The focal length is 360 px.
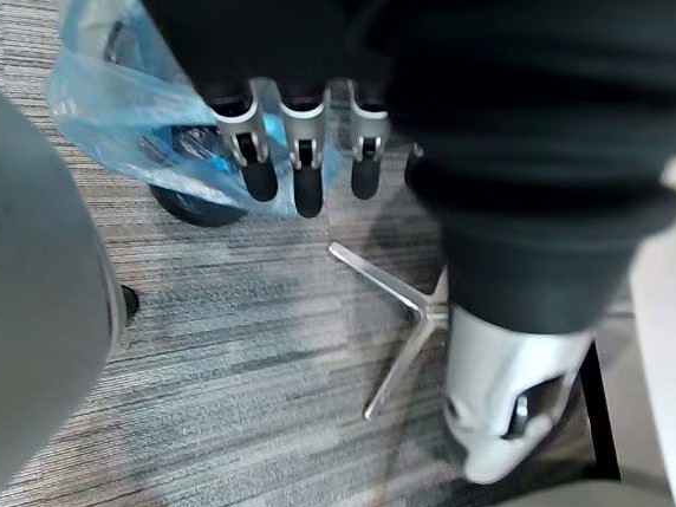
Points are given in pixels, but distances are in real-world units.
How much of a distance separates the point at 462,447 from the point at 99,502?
1.949 ft

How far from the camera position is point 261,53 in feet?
0.222

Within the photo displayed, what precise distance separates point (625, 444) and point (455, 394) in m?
1.022

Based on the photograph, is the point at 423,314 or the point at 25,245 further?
the point at 423,314

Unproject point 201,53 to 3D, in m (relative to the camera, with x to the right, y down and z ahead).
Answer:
(-0.026, -0.038, 0.071)

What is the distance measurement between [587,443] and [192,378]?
93.7 cm

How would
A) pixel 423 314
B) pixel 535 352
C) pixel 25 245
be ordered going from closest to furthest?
pixel 535 352
pixel 25 245
pixel 423 314

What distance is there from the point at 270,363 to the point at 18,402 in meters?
0.475

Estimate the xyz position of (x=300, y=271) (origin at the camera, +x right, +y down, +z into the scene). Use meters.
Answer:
(-0.067, 0.032, 0.653)

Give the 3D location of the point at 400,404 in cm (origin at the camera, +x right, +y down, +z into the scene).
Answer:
(12.1, 29.3, 68.1)

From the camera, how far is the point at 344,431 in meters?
0.626

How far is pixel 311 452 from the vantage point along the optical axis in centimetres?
59.6

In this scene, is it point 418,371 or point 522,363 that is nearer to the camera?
point 522,363

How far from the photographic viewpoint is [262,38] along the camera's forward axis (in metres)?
0.065

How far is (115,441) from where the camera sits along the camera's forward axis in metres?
0.484

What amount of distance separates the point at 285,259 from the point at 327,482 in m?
0.394

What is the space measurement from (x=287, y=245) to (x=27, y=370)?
0.516m

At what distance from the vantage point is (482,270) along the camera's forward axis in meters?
0.060

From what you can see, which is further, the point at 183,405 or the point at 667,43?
the point at 183,405

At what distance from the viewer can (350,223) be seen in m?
0.715

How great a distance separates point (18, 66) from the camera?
522 mm

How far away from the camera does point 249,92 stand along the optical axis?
0.110m

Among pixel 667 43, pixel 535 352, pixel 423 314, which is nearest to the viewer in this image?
pixel 667 43
